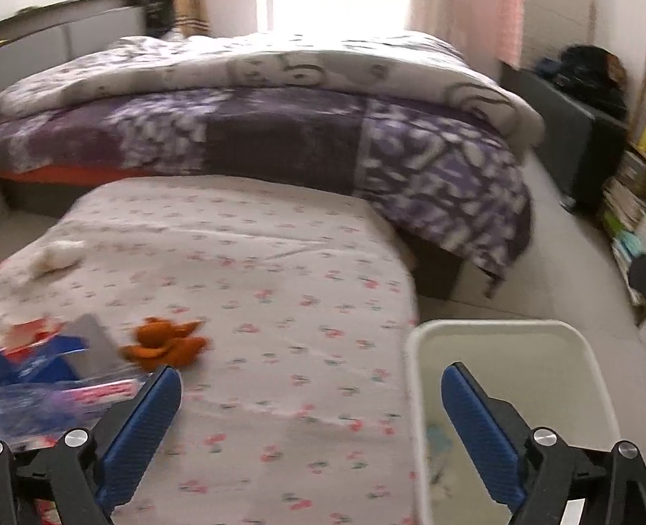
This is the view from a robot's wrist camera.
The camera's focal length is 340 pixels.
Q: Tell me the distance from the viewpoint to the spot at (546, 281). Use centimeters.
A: Roughly 73.7 centimeters from the viewpoint.
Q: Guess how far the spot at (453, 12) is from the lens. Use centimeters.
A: I'd say 166.0 centimeters.
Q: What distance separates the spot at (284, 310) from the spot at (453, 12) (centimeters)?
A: Roughly 235.7 centimeters in a straight line.
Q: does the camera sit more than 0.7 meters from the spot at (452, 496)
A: No
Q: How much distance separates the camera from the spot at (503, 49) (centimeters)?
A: 161.3 centimeters or so.
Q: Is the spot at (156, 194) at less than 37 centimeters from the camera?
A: No
